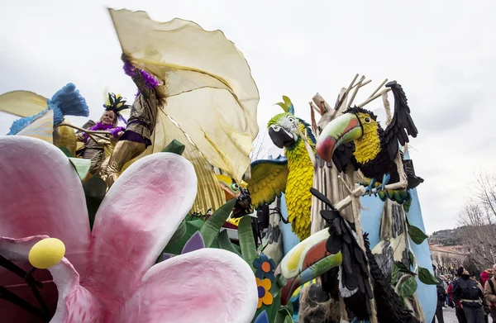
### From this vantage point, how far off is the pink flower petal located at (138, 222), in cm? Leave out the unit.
366.1

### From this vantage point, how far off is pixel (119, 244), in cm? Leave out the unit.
364.8

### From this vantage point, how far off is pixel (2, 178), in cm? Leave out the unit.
340.0

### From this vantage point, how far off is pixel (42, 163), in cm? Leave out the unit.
345.0

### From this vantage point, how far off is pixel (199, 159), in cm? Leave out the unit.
529.0

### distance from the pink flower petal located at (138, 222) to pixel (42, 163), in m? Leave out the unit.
0.796

